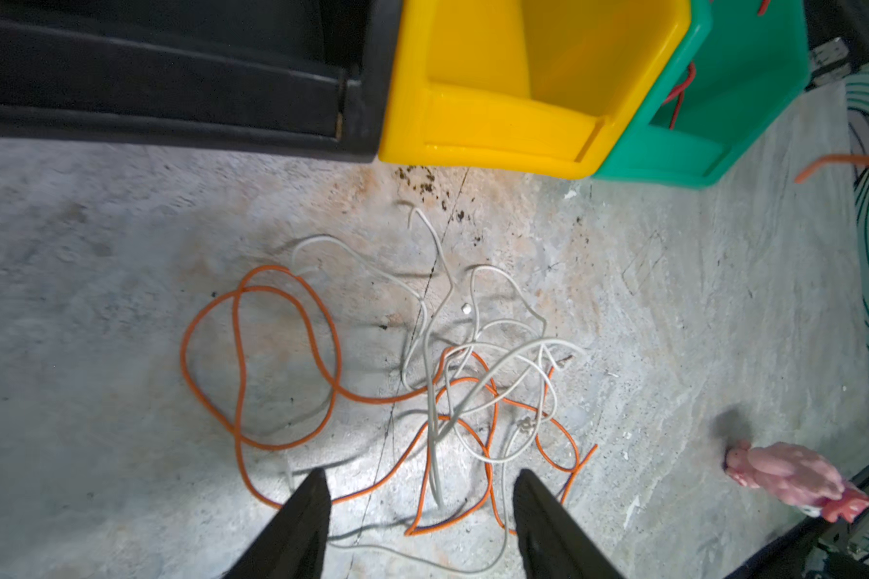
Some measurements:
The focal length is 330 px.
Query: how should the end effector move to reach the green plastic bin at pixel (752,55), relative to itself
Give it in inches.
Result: 7.9 inches to the right, 4.8 inches up, 6.8 inches forward
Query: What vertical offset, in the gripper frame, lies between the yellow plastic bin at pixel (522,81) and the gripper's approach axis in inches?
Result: 4.2 inches up
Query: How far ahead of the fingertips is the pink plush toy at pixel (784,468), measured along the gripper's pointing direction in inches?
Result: 3.6 inches
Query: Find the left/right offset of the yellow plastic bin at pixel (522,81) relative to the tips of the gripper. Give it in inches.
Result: 2.5 inches to the right
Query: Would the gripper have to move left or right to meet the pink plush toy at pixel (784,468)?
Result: right
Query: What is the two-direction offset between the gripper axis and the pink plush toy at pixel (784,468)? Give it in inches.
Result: 10.2 inches to the right, 4.6 inches down
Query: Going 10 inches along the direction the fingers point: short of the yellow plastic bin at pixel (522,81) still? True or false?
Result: false
